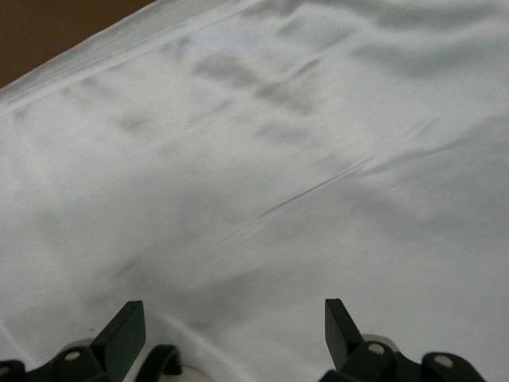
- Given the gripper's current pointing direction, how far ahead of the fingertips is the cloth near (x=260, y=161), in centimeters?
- ~7.4 cm.
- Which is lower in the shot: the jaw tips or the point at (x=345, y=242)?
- The jaw tips.
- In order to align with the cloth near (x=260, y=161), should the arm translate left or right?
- Right.
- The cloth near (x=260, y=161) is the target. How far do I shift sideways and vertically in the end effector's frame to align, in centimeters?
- 1.5 cm right, 7.5 cm up.
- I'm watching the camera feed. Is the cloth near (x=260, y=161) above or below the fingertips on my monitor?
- Above.
